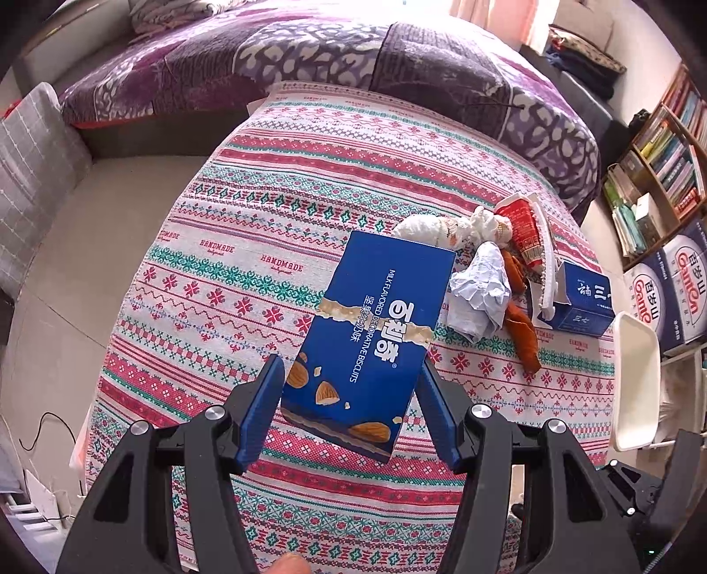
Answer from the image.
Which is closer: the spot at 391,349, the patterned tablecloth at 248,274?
the spot at 391,349
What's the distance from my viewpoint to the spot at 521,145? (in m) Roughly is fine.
approximately 0.39 m
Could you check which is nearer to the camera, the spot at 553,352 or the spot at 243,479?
the spot at 243,479
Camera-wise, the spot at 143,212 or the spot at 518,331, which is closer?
the spot at 518,331
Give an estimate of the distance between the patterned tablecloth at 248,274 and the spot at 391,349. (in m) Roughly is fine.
approximately 0.17 m
